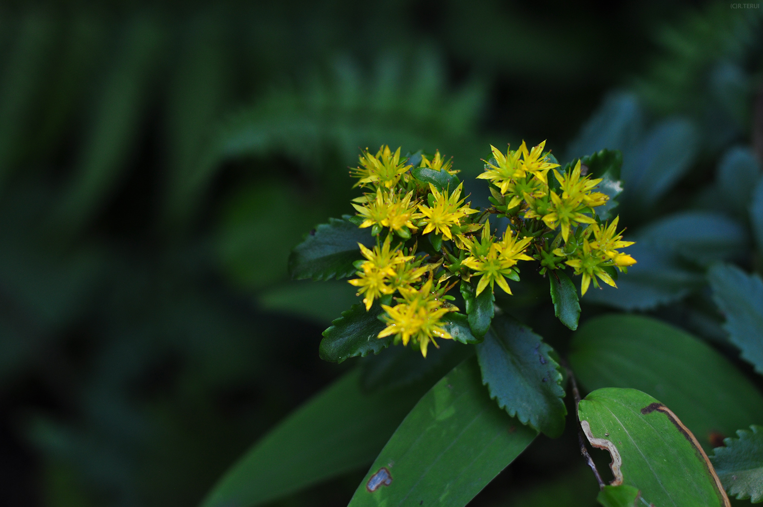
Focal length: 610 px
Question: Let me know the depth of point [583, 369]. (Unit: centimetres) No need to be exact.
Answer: 18 cm

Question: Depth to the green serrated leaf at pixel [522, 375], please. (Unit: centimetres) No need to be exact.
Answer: 15 cm

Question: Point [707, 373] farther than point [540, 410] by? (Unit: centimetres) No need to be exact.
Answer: 3 cm

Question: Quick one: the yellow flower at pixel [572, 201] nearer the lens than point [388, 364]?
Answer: yes

